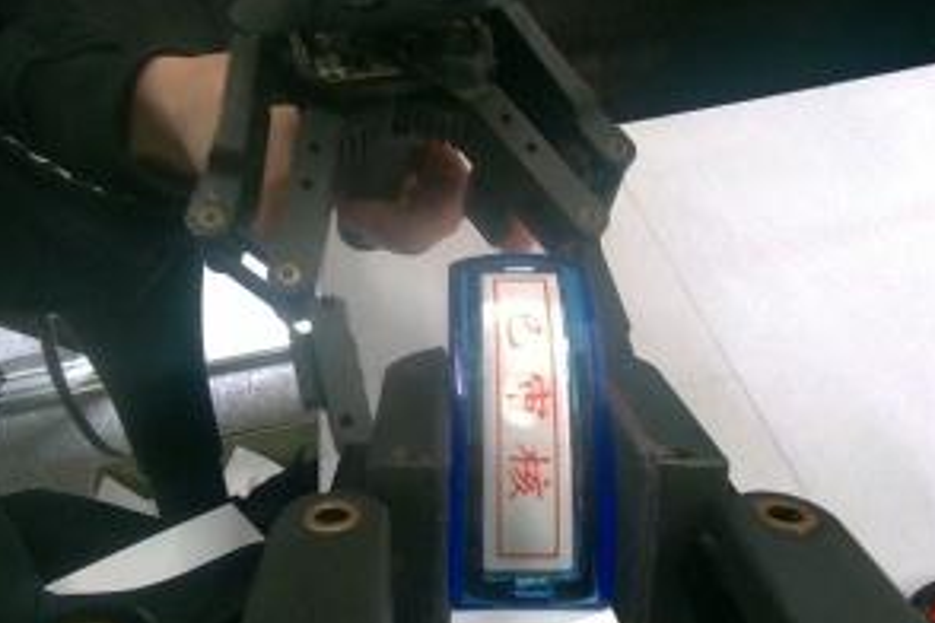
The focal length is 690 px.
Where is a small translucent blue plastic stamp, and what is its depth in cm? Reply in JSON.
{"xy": [532, 456], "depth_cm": 8.4}
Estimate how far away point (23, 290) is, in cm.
29.4
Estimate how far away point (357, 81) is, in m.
0.172
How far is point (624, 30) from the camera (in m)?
1.088
